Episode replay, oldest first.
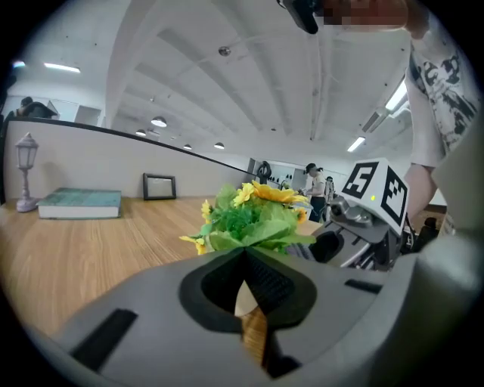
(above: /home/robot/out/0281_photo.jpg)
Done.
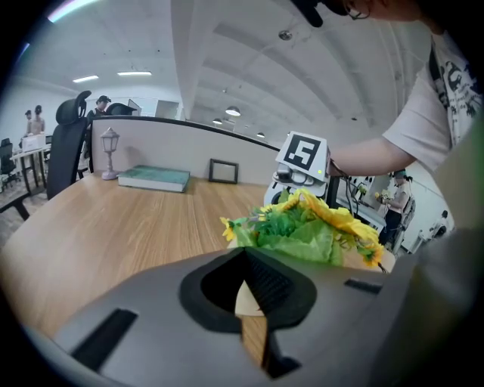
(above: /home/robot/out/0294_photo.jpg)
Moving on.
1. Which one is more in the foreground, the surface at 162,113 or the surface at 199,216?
the surface at 199,216
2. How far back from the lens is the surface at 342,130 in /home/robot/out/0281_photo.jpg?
approximately 10 ft
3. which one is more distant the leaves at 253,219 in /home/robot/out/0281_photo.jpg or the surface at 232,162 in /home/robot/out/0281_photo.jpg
the surface at 232,162 in /home/robot/out/0281_photo.jpg
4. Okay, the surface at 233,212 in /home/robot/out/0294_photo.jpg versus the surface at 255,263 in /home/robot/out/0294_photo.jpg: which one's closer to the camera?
the surface at 255,263 in /home/robot/out/0294_photo.jpg
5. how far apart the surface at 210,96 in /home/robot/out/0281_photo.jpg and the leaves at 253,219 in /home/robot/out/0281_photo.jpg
approximately 15 ft
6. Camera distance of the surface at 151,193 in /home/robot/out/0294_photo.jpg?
approximately 1 ft
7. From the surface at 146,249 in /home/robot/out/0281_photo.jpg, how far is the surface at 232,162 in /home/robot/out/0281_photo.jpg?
approximately 20 ft
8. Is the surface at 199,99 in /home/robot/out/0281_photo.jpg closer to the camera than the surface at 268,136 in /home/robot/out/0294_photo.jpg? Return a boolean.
true
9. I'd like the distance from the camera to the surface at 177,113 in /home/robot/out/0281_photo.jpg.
approximately 13 ft
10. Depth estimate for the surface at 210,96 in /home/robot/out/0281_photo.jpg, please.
approximately 10 ft
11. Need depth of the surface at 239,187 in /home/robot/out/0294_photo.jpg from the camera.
approximately 2 ft
